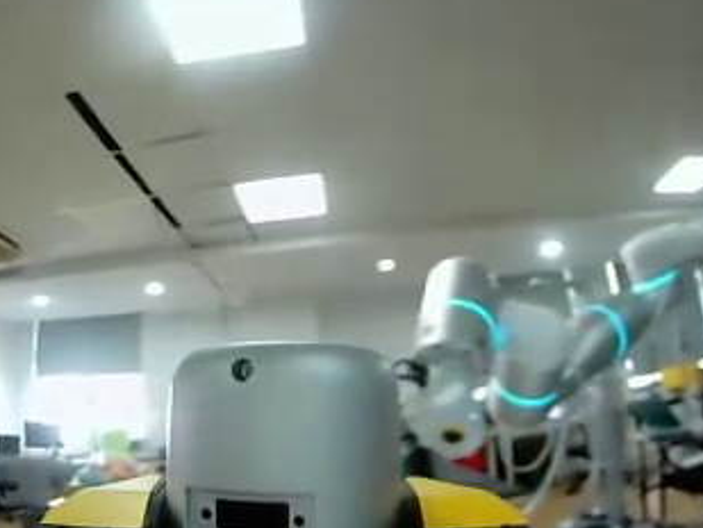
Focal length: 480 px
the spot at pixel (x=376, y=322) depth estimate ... 5.31 m
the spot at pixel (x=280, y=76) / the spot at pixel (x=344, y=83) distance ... 0.33 m
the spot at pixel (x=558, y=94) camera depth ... 2.57 m
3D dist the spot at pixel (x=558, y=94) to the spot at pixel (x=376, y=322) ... 3.34 m
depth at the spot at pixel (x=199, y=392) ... 0.09 m
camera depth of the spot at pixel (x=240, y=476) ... 0.08 m
